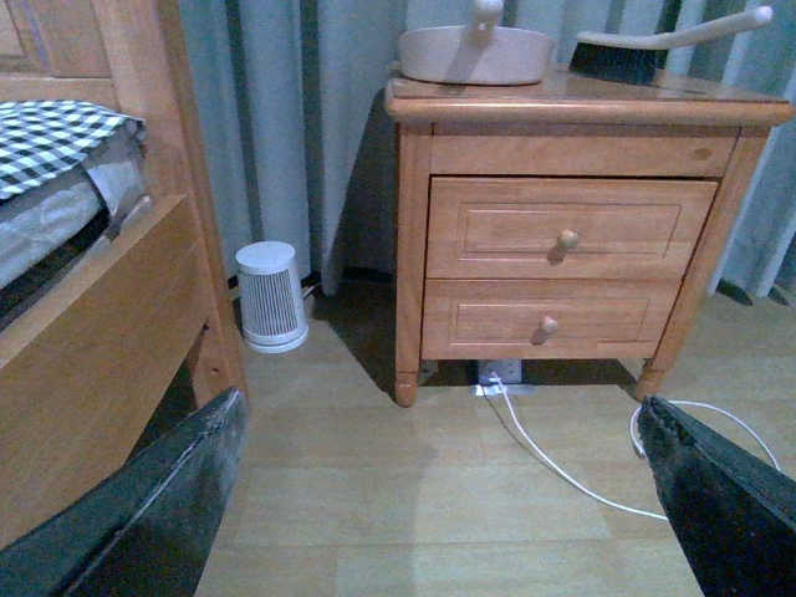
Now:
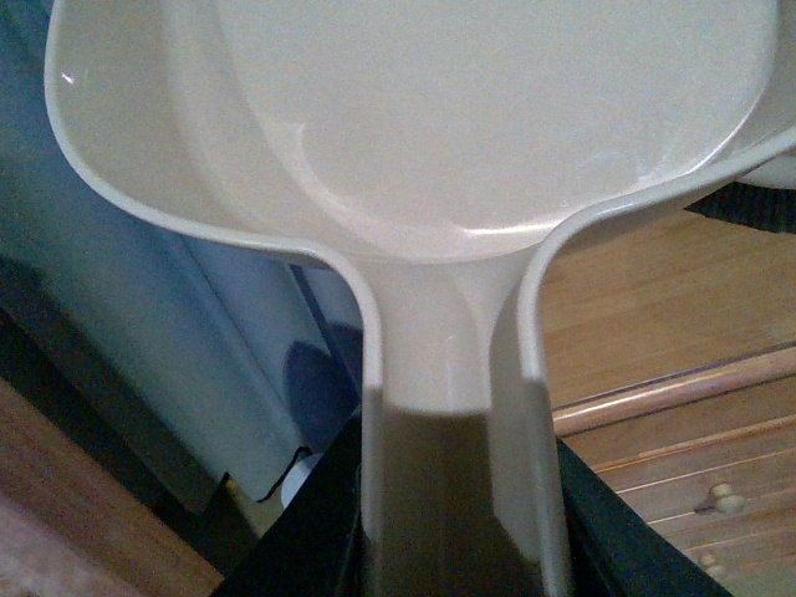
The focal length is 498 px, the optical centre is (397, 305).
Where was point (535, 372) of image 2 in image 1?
moved
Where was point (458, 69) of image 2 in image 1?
out of view
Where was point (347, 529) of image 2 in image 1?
on the gripper
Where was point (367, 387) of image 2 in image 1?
moved
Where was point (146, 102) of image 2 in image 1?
out of view
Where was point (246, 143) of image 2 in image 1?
out of view
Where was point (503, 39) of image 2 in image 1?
out of view
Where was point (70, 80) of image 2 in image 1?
out of view
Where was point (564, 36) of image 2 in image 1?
out of view
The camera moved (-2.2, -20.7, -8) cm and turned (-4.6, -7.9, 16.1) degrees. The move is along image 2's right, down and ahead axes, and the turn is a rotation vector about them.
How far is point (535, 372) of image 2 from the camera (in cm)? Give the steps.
Match in image 1: it moved, so can't triangulate
Depth by eye ≈ 7.4 cm
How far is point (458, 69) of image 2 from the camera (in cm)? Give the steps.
Match in image 1: out of view, so can't triangulate
Depth by eye ≈ 17.1 cm
